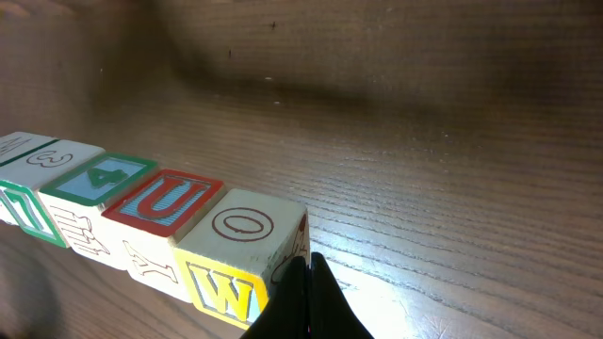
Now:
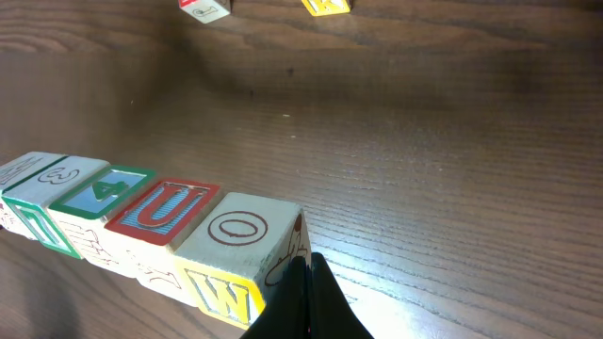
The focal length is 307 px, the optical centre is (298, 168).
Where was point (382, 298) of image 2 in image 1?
[377, 283]
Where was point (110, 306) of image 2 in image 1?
[90, 292]
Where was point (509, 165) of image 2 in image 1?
[528, 128]
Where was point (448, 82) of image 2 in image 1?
[456, 30]
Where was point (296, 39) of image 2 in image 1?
out of view
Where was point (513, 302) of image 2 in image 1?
[528, 288]
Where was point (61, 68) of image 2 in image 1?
[24, 35]
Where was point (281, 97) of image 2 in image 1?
[262, 57]
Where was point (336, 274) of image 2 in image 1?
[327, 257]
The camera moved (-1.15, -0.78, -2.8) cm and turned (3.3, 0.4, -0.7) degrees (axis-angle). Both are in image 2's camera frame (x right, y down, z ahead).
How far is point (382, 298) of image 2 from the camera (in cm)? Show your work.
Match in image 1: (377, 283)
Lens distortion: small
With the camera's turn undone = (377, 283) rotated by (-3.3, -0.4, 0.7) degrees = (375, 304)
Shift in x = 375 − 382 = -7 px, too small to triangulate
Depth ≈ 21.1 cm
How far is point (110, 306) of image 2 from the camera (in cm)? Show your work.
Match in image 1: (90, 292)
Lens distortion: small
With the camera's turn undone = (90, 292) rotated by (-3.3, -0.4, 0.7) degrees = (80, 311)
Shift in x = 80 − 110 = -30 px
Pixels from centre = 80 − 298 = -218 px
Depth = (focal length × move right − pixels from centre × move ahead) ÷ shift = (307 × (-1.15) − (-218) × (-2.8)) ÷ (-30) = (-353.05 − 610.4) ÷ (-30) = -963.45 ÷ (-30) = 32.1 cm
